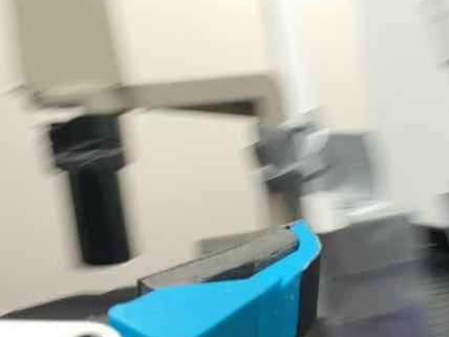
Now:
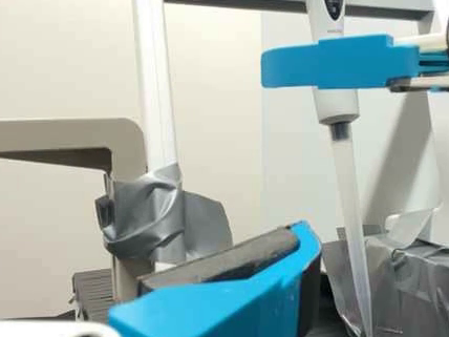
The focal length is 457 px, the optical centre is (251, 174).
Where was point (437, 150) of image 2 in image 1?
out of view
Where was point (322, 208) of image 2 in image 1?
[435, 164]
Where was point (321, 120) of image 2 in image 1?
[444, 61]
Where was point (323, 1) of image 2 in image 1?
out of view
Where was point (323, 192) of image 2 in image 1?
[436, 148]
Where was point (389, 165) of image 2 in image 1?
out of view
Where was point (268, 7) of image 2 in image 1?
out of view
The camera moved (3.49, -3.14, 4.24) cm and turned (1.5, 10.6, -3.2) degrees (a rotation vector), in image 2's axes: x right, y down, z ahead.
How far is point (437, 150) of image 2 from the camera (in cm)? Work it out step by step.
Match in image 1: out of view, so can't triangulate
Estimated depth ≈ 42.7 cm
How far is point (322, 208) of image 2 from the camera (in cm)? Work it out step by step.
Match in image 1: (435, 164)
Lens distortion: small
Corrected for the turn = (435, 164) rotated by (-1.5, -10.6, 3.2) degrees = (343, 184)
Parallax in y = 184 − 208 = -24 px
Pixels from centre = 184 − 174 = 10 px
Depth = (focal length × move down − pixels from centre × move ahead) ÷ parallax = (457 × (-3.14) − 10 × 4.24) ÷ (-24) = (-1434.98 − 42.4) ÷ (-24) = -1477.38 ÷ (-24) = 61.6 cm
